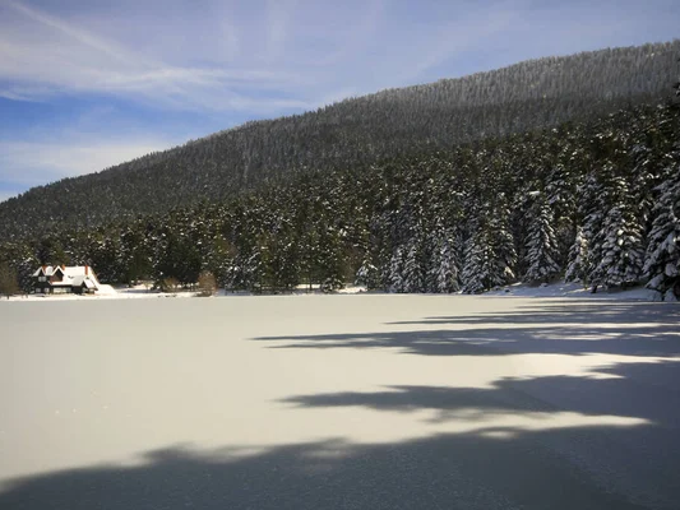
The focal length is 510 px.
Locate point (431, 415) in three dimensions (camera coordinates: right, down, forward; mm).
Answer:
(1206, 2104, 6674)

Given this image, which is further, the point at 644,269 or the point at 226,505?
the point at 644,269

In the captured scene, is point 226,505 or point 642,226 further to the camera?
point 642,226

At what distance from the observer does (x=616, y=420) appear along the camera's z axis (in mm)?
6292

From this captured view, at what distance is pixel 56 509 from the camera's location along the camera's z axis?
4046 millimetres

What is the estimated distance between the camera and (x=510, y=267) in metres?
62.7

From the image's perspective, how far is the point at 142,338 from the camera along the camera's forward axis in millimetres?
16852

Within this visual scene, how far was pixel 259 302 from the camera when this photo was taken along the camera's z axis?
45.8m

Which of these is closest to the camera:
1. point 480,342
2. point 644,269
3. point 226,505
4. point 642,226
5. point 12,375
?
point 226,505

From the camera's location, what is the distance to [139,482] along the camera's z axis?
179 inches

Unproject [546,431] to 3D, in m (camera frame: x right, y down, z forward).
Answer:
(2.39, 2.04, 5.86)

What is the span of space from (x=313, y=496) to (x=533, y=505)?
1.74 m

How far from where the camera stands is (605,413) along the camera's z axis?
6.61 m

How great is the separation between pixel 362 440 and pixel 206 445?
5.62 feet

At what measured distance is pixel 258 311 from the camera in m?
31.8

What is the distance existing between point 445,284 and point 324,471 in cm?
6234

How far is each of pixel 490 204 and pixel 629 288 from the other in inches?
1244

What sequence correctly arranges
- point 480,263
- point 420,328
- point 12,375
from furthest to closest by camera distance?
1. point 480,263
2. point 420,328
3. point 12,375

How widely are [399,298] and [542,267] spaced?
18054 mm

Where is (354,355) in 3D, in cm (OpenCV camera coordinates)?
(33, 238, 1206)

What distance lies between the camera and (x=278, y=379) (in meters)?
9.21

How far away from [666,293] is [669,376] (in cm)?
2463

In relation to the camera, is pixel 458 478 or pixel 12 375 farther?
pixel 12 375
